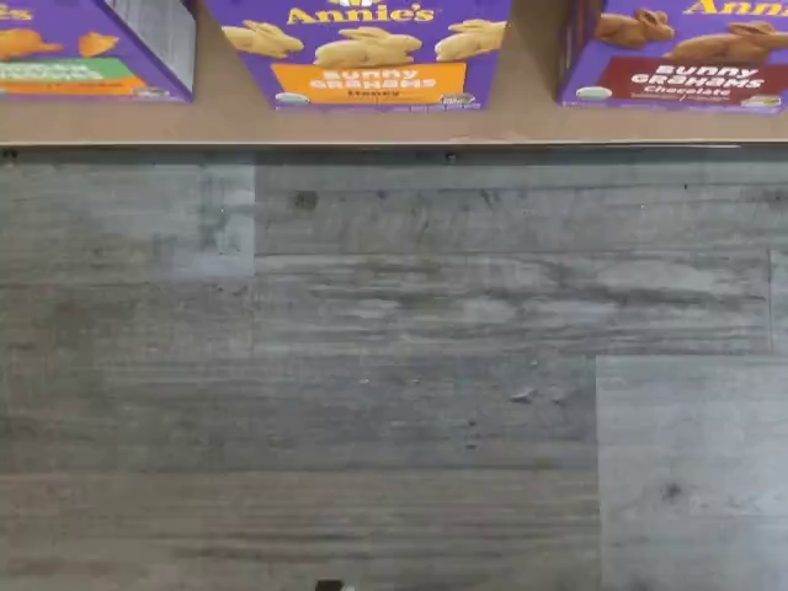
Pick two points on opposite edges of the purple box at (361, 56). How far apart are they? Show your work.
Real span ≈ 13.3 cm
Endpoints: (241, 56), (496, 56)
Apparent span = 496 - 241 = 255 px
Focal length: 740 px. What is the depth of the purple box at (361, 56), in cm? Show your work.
Distance from the camera = focal length × real span / apparent span = 740 × 13.3 / 255 = 38.6 cm
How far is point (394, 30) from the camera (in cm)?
35.3
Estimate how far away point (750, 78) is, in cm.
41.2
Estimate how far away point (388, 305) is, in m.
0.542
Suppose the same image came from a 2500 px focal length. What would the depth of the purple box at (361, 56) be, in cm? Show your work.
Distance from the camera = focal length × real span / apparent span = 2500 × 13.3 / 255 = 130.4 cm
